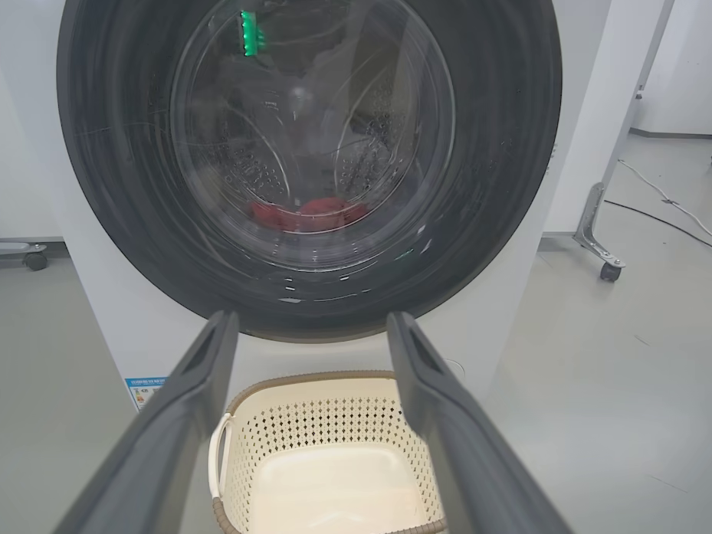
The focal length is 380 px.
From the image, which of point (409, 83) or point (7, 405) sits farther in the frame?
point (7, 405)

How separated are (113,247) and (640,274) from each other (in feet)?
4.111

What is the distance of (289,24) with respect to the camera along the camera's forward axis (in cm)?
34.8

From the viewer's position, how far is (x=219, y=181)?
415mm

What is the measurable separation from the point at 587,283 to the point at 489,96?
84.9cm

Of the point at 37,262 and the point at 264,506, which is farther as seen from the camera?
the point at 37,262

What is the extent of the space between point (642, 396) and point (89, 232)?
0.903m

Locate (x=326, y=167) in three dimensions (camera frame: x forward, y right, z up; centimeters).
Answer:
(45.6, -3.5, 12.1)

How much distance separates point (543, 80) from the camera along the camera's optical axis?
337 mm

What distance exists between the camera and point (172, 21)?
29.3 cm

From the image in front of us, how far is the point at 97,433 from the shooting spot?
560 mm

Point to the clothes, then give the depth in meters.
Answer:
[307, 214], 0.486 meters

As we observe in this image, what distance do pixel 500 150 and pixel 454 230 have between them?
9.1cm

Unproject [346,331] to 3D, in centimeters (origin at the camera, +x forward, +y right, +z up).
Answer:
(45.1, -1.1, -7.8)

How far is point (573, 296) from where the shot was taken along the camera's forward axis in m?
0.972

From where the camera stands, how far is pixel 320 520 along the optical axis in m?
0.473

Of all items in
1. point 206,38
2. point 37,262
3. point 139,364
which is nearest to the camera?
point 206,38

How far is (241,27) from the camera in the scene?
332mm
